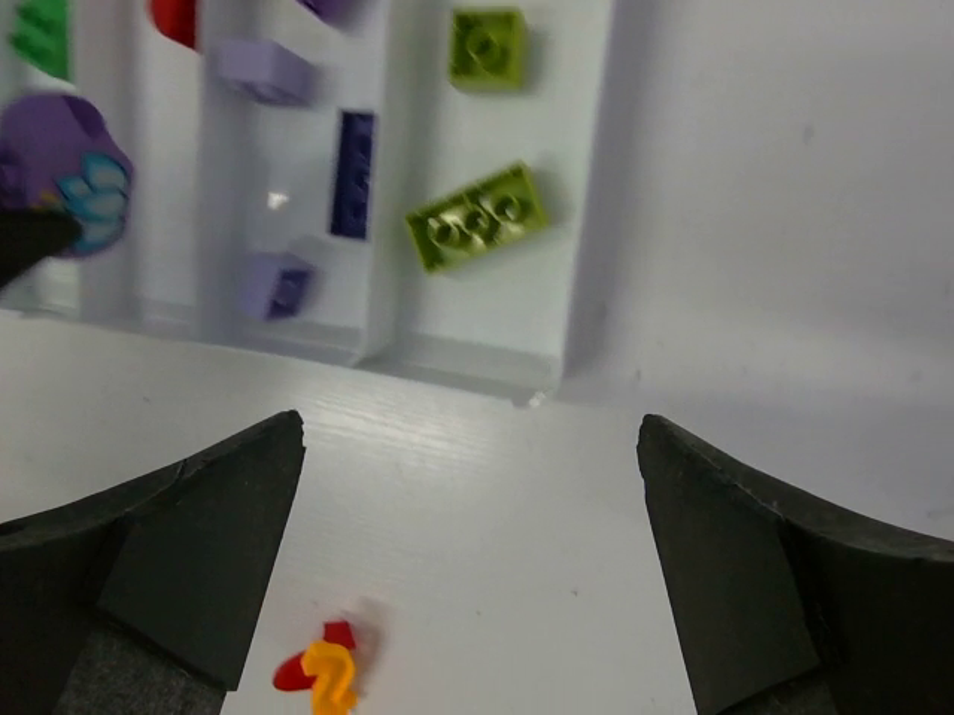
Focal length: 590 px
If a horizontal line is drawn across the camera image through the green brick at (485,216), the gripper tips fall below it.
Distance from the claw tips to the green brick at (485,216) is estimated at 15.1 cm.
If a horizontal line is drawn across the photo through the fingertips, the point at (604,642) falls below it.
